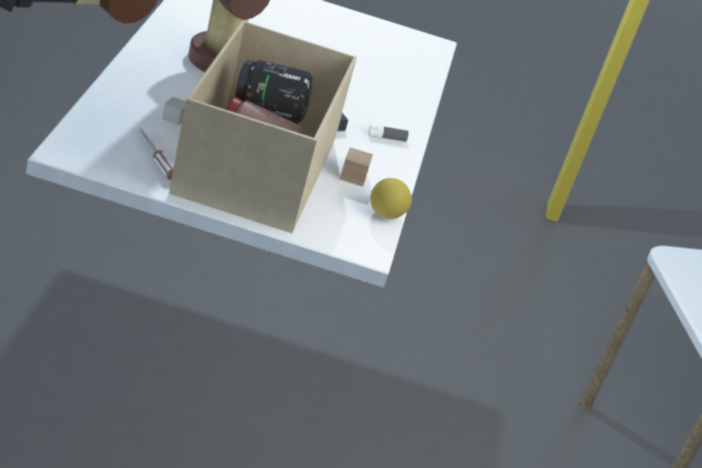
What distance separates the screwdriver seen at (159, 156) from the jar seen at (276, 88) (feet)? about 0.7 ft
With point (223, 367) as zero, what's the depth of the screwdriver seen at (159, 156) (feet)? about -2.4 ft
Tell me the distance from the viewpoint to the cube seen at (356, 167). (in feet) about 6.5 ft
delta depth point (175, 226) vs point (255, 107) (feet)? about 3.7 ft
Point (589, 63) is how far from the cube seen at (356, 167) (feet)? about 8.5 ft
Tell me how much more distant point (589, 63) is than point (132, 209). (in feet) about 4.5 ft
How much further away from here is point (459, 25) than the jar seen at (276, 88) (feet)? about 8.2 ft
